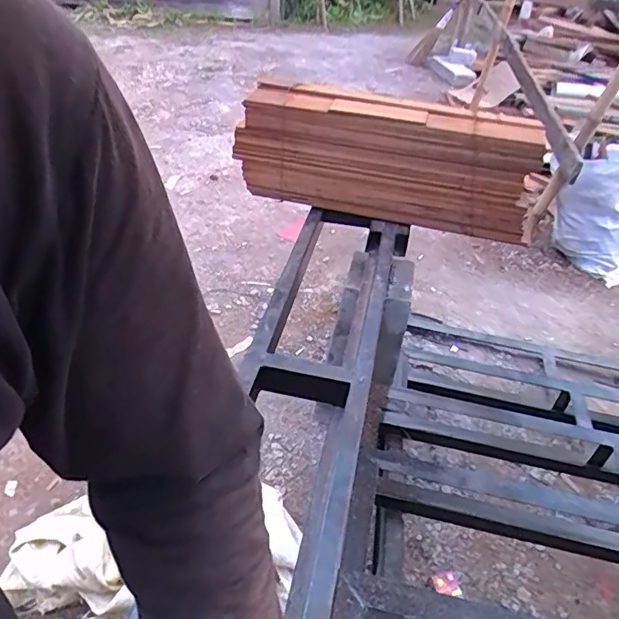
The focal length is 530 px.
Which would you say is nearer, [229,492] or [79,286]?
[79,286]

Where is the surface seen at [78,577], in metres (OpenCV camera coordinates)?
(-0.461, 0.535, 1.051)

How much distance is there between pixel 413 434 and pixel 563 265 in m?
1.682

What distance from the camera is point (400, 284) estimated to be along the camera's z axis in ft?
4.173

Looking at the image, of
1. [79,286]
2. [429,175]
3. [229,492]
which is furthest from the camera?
[429,175]

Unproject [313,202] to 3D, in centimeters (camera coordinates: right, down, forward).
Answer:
(1.0, -23.9, 117.8)

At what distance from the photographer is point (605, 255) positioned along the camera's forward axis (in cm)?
256.6

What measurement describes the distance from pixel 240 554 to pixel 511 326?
1886 mm

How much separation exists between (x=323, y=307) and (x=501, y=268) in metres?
1.021

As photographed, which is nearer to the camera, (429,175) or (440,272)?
(429,175)

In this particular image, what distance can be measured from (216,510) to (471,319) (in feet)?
6.277

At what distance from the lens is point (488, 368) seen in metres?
1.662

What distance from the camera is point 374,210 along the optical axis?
1.173m

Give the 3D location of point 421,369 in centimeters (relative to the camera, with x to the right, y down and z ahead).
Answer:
(37.9, 20.4, 177.6)

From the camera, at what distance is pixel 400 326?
4.257 ft

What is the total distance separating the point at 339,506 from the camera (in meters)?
0.622

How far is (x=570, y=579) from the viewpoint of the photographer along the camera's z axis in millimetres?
1304

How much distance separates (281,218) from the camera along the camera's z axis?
2526mm

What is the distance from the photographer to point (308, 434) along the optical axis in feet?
5.062

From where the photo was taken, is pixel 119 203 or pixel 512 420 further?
pixel 512 420

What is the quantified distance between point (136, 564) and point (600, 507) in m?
0.882

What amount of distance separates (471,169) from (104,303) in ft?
3.168

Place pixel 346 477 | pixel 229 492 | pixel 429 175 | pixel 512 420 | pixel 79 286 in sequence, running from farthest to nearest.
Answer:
pixel 512 420 → pixel 429 175 → pixel 346 477 → pixel 229 492 → pixel 79 286
